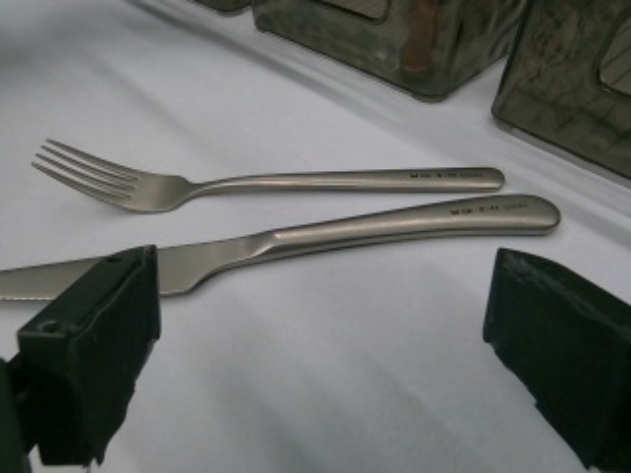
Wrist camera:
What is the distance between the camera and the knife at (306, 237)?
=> approx. 6 inches
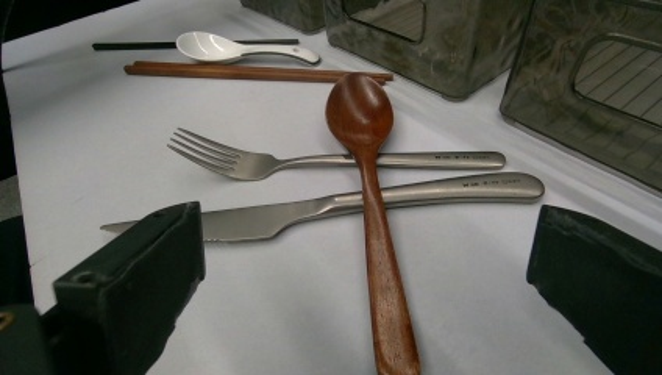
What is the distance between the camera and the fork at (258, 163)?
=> approx. 8 inches
